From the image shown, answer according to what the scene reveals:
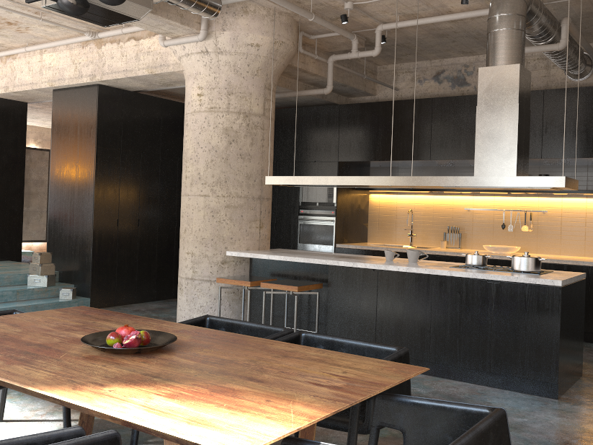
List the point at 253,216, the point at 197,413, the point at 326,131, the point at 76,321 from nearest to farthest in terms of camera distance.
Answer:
the point at 197,413 < the point at 76,321 < the point at 253,216 < the point at 326,131

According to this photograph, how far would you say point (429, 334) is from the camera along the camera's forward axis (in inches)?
224

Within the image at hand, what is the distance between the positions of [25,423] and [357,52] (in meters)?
5.61

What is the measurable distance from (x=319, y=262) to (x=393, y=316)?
36.5 inches

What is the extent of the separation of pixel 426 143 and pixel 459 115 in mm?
571

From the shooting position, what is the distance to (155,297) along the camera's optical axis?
31.3 feet

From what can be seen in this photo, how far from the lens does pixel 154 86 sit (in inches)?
336

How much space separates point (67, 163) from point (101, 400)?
23.9ft

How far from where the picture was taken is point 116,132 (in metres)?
8.81

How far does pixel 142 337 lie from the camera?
3002 mm

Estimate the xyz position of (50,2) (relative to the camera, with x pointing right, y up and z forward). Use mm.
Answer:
(-2035, 1815, 5252)

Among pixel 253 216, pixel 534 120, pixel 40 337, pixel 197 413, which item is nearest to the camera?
pixel 197 413

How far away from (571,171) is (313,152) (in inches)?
144

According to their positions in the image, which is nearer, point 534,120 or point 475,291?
point 475,291

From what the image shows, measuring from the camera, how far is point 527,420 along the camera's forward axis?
4.56 m

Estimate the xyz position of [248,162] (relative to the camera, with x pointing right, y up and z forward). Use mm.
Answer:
(-539, 680, 7241)

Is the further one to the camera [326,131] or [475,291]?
[326,131]

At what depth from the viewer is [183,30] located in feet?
22.5

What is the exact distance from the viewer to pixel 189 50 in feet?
23.5

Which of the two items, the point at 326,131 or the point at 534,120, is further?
the point at 326,131

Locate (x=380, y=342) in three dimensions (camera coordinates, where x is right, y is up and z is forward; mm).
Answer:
(786, -1113, 5976)

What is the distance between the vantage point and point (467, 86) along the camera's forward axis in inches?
369

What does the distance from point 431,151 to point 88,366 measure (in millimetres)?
6711
